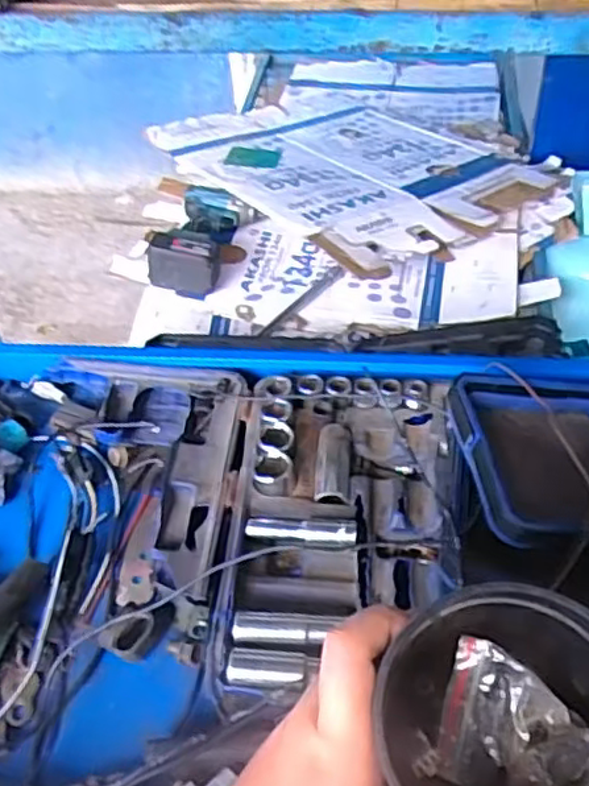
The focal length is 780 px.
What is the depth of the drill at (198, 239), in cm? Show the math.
Opposite edges: (232, 195), (153, 286)
Physical size ≈ 20.2 cm
Size in the image = √((232 − 153)² + (286 − 195)²) = 121 px
Distance from the camera = focal length × physical size ÷ size in the image = 780 × 20.2 ÷ 121 = 130.2 cm
